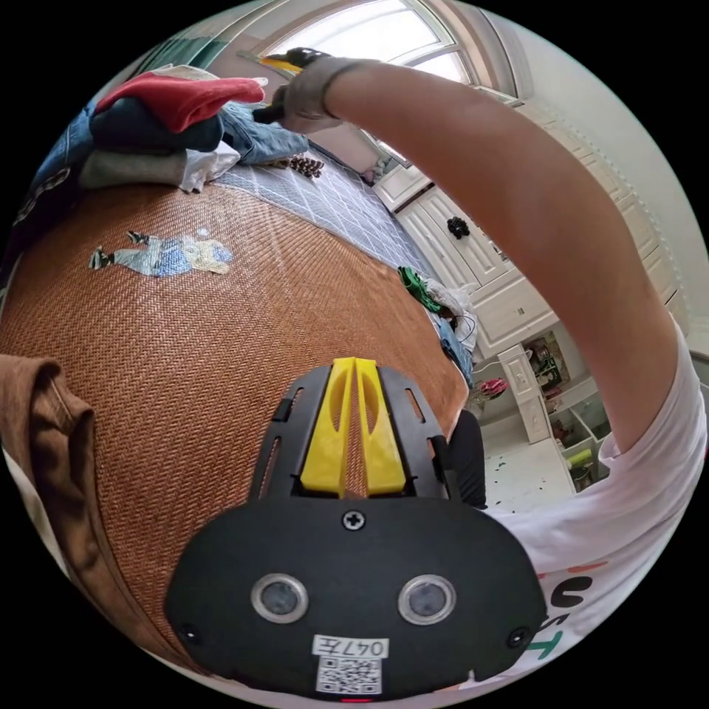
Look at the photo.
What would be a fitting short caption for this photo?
Gripper camera view of a bedroom
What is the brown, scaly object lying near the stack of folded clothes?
A pine cone
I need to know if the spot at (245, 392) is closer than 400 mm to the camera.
Yes.
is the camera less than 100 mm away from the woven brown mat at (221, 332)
No.
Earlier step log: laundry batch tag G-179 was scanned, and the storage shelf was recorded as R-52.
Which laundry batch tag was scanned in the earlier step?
The laundry batch tag scanned was G-179.
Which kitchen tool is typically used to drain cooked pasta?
A colander
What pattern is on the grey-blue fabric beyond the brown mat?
It has a pattern of pale crisscrossing lines.
